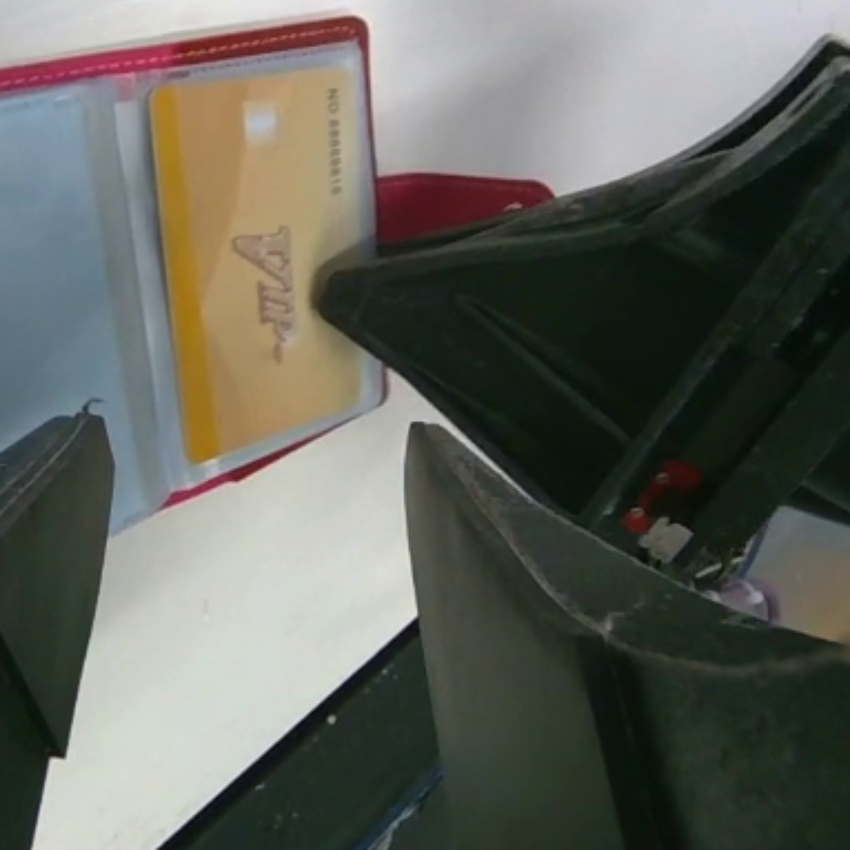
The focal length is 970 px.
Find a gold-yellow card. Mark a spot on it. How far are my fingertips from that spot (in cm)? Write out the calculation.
Where the fingertips would meet: at (253, 437), depth: about 14.9 cm
Gold-yellow card: at (260, 154), depth: about 21.5 cm
Forward = object depth - fingertip depth = 21.5 - 14.9 = 6.6 cm
Right of the fingertips: about 0.0 cm
Down from the fingertips: about -5.6 cm
Straight-line distance = sqrt(forward^2 + right^2 + down^2) = sqrt(6.6^2 + 0.0^2 + (-5.6)^2) = 8.7 cm
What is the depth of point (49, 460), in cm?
11.9
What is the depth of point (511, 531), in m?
0.096
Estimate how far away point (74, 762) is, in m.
0.230
